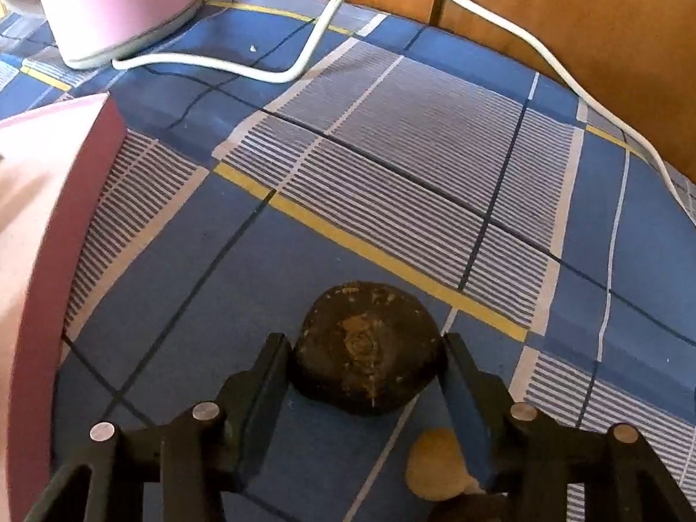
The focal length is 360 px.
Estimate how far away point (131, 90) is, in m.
0.190
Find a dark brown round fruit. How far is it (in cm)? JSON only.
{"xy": [364, 345], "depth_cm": 10.3}
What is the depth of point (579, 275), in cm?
16.0
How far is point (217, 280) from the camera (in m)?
0.137
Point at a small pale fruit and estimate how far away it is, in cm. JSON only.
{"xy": [433, 463], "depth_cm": 9.7}
